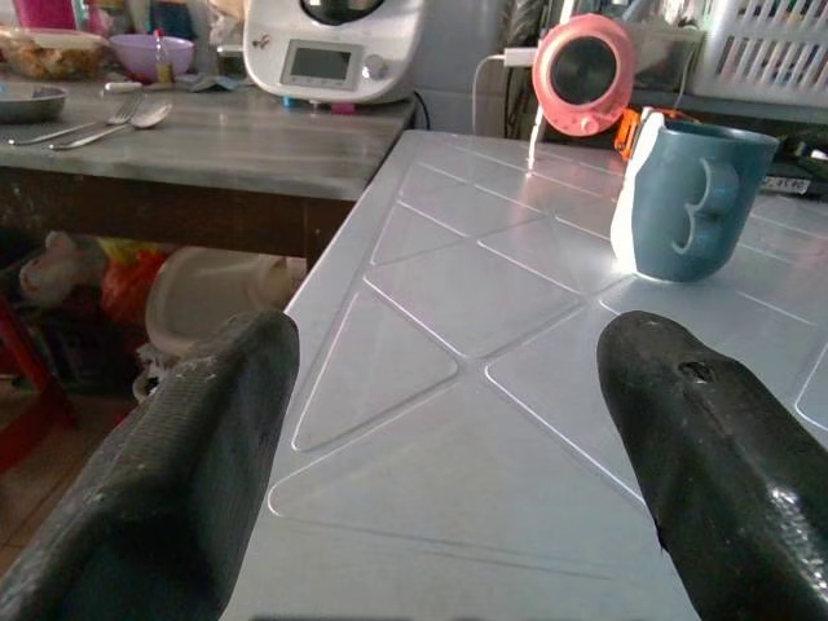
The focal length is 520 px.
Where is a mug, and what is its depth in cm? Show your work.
Pixel: (694, 175)
Edge pixels: (623, 180), (745, 218)
Apparent size = sqrt((745 - 623)**2 + (218 - 180)**2) = 128 px
Actual size ~ 7.2 cm
Distance = focal length * actual size / apparent size = 520 * 7.2 / 128 = 29.2 cm
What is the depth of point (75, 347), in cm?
114.5
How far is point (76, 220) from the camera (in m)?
0.56
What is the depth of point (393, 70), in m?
0.79
